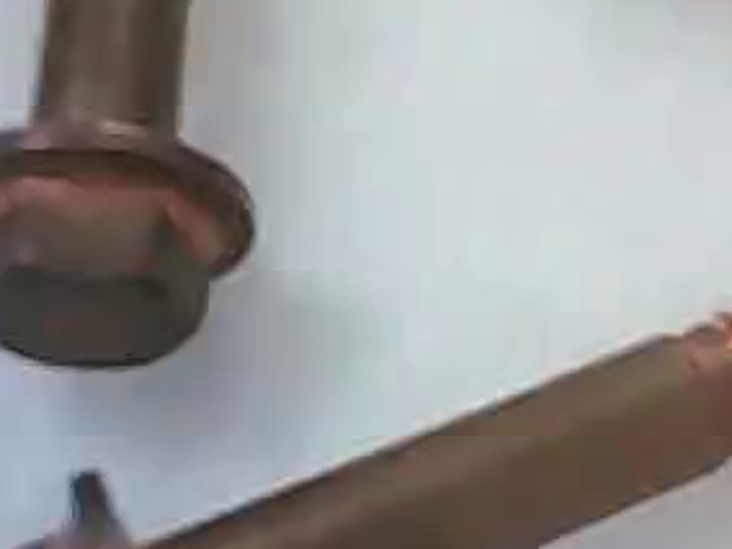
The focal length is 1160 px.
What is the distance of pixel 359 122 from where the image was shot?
0.19 m

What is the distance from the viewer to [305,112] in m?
0.19

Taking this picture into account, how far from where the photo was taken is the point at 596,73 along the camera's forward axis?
180 millimetres

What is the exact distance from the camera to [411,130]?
7.37 inches

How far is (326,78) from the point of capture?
0.614ft

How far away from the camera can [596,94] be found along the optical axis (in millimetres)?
181
